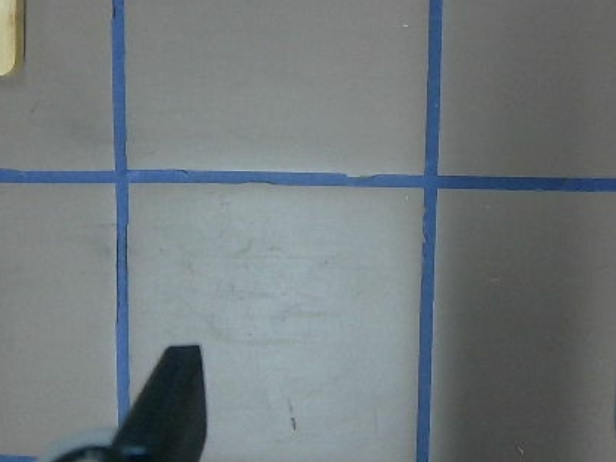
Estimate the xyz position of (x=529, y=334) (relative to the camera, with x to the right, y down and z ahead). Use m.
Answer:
(0.169, 0.079, 0.521)

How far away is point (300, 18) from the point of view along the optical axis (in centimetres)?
51.0

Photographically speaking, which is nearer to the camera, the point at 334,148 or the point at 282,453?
the point at 334,148

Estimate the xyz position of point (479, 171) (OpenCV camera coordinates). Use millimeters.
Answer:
(128, -44, 508)

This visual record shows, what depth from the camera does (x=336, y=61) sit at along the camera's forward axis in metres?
0.51

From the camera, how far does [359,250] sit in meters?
0.53

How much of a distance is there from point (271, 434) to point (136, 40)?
1.066ft

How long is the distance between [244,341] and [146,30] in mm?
252

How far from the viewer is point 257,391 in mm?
559

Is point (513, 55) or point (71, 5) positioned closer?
point (513, 55)

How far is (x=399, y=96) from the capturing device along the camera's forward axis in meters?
0.51

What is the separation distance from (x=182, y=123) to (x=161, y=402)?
0.43m

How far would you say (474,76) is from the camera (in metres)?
0.50

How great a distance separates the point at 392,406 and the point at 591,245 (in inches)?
7.74

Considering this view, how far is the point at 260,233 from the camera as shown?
21.23 inches

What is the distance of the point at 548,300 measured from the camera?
514mm

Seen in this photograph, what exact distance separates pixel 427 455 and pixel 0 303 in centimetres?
36.1

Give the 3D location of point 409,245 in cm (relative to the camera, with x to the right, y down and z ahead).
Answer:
(7.8, 1.1, 52.4)

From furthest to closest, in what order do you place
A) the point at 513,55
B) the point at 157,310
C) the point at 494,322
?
the point at 157,310 → the point at 494,322 → the point at 513,55

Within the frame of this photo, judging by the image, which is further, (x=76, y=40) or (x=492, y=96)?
(x=76, y=40)

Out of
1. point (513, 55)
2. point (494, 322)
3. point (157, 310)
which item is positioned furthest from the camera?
point (157, 310)

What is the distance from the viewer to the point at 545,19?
484mm

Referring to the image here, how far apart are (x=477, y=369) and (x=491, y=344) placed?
22 millimetres
